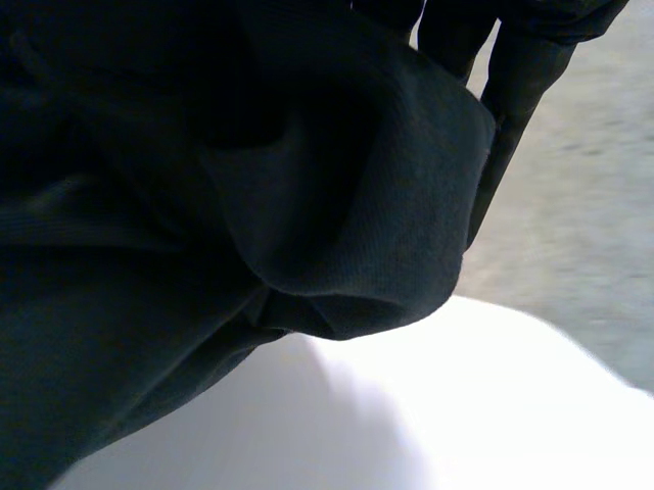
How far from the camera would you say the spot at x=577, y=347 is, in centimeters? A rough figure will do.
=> ~53 cm
